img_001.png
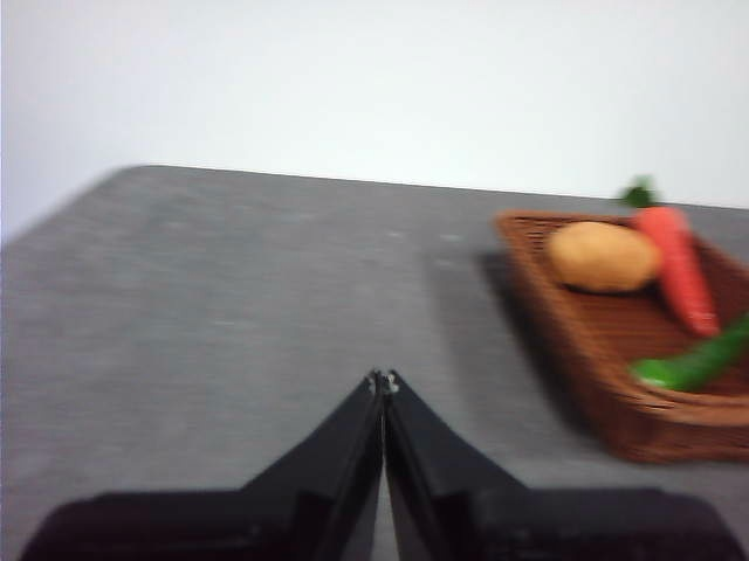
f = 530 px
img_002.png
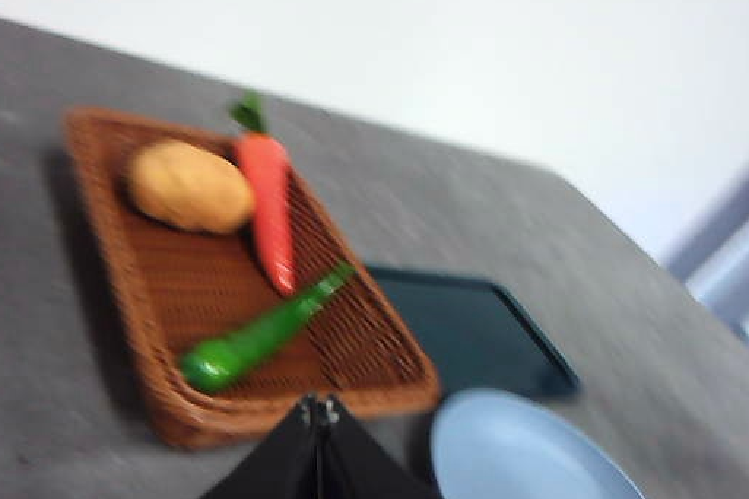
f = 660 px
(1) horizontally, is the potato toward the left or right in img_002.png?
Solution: left
